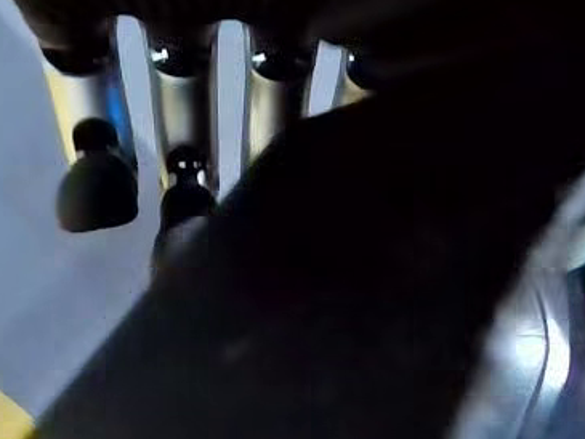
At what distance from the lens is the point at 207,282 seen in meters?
0.058

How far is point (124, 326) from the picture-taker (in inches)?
2.56

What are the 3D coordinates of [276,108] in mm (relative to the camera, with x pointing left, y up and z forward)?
(4, 28, 130)

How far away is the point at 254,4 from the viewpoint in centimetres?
7.0

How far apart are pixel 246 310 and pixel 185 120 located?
9.7cm

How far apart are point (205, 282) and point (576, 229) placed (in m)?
0.046

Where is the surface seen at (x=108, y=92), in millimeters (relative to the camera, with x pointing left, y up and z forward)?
(45, 31, 120)

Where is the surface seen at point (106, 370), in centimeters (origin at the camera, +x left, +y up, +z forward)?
(2.4, -1.9, 6.0)

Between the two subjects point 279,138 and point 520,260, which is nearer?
point 520,260

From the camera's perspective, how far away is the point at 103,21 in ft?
0.260

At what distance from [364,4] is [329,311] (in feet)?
0.115

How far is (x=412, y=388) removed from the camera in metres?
0.047

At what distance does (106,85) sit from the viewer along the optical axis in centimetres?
11.8

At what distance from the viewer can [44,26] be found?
0.077 m

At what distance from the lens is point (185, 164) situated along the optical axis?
0.486 feet

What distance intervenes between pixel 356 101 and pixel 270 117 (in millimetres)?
64

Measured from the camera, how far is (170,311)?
5.8 cm

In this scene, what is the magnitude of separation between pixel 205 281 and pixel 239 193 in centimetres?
1.6

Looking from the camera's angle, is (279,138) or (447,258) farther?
(279,138)

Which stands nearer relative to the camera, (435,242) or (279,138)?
(435,242)

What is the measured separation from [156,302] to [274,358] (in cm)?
2.0
